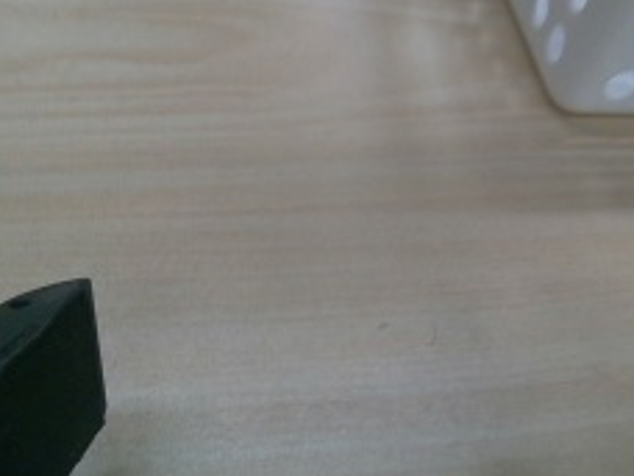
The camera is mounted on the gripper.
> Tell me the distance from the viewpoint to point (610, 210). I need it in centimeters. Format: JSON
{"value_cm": 15.4}
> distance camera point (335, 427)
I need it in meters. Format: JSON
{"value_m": 0.115}
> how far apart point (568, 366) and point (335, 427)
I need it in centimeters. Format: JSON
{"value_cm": 5.3}
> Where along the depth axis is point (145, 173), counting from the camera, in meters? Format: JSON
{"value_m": 0.145}
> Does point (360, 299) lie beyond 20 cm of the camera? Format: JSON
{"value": false}
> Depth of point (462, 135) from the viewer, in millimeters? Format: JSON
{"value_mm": 163}
